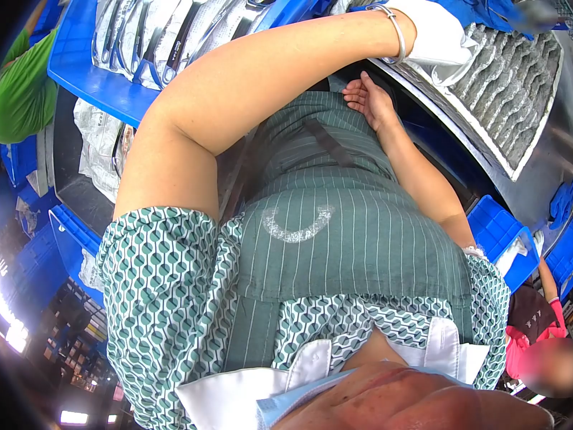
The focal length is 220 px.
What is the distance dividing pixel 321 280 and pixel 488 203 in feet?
2.217

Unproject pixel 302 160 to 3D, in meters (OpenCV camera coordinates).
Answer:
(0.025, -0.089, 0.352)

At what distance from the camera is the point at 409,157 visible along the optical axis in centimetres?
31.7

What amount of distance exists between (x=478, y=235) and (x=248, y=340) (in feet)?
2.133

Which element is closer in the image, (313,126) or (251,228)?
(251,228)

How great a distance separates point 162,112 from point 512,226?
2.368 ft

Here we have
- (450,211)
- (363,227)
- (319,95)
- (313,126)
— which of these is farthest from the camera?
(319,95)

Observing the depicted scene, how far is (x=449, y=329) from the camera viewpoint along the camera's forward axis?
11.9 centimetres

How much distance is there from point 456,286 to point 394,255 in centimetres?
7.9

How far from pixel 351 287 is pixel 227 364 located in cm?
10.3

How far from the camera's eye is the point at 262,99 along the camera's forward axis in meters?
0.152

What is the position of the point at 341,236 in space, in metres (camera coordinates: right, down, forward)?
(0.043, 0.017, 0.171)

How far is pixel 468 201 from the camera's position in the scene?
51.3cm

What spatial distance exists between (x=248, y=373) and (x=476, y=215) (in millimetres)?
727

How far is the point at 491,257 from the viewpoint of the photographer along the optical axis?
0.379 meters

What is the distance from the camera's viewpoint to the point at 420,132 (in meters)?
0.850

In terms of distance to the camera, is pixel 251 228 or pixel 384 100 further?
pixel 384 100

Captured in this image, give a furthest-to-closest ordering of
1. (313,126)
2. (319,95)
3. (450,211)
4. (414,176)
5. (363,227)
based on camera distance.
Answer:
(319,95), (313,126), (414,176), (450,211), (363,227)

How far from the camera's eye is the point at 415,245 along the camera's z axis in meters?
0.170

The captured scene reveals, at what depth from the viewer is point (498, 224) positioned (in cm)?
39.9

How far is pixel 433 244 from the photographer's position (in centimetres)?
16.6

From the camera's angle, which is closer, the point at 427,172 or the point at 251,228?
the point at 251,228

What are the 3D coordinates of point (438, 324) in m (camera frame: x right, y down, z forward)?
(0.116, 0.088, 0.126)
